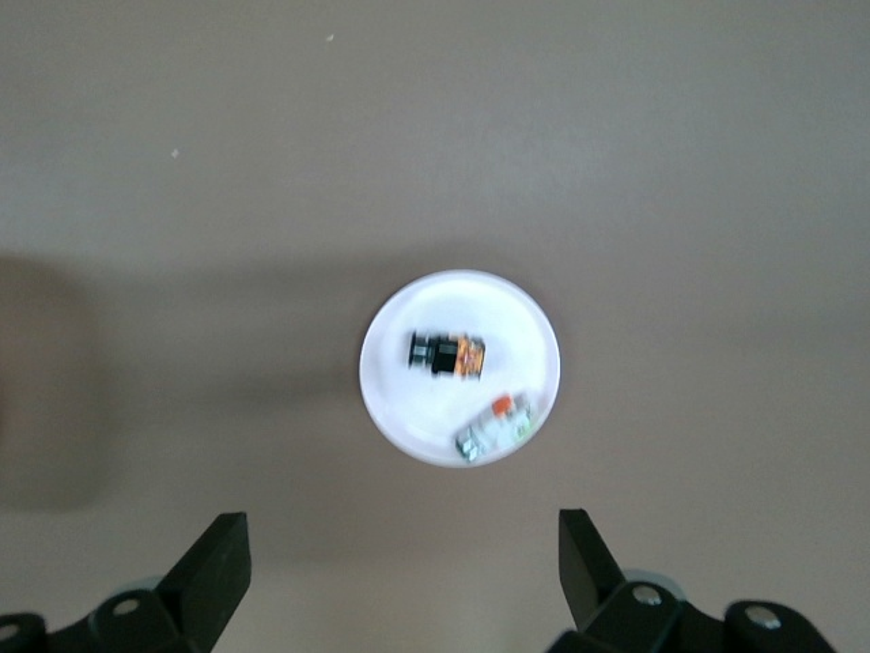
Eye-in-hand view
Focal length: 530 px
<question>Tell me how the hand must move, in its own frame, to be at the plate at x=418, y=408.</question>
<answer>5 mm to the left / 57 mm down / 339 mm forward</answer>
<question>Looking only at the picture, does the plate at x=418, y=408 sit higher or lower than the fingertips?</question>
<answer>higher</answer>
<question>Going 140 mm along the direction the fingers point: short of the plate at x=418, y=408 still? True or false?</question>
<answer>true</answer>
